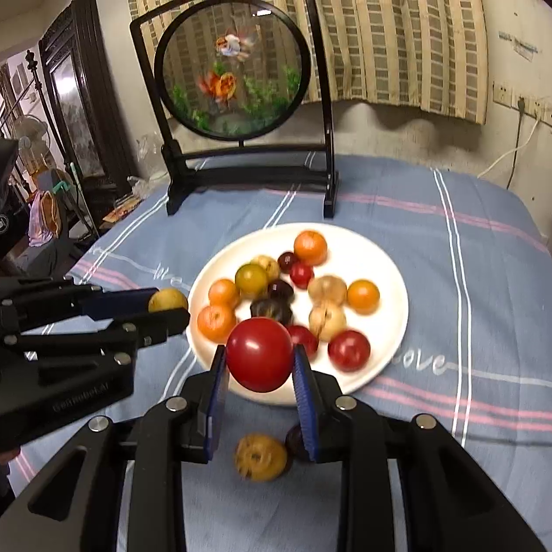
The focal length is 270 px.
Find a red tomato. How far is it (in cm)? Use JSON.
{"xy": [259, 354], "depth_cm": 10.3}
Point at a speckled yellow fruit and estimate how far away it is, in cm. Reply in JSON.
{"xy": [260, 456], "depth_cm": 18.8}
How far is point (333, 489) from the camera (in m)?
0.18
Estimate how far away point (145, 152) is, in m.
1.30
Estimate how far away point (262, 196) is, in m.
0.52
